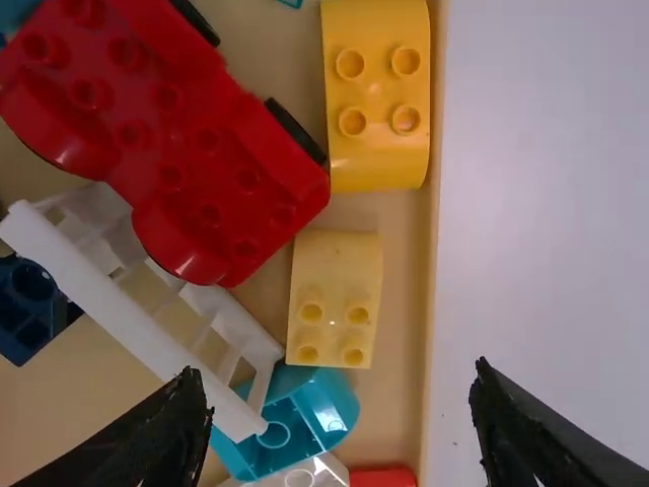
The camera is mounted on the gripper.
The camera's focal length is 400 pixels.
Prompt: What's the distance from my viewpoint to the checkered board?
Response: I don't see the checkered board anywhere in the frame.

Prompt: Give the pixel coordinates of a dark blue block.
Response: <27, 309>

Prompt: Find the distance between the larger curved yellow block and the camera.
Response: It's 118 millimeters away.

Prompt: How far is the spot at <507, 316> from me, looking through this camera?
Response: 170 millimeters or so.

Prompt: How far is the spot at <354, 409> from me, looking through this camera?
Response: Approximately 162 millimeters.

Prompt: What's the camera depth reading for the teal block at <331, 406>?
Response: 152 millimeters, roughly.

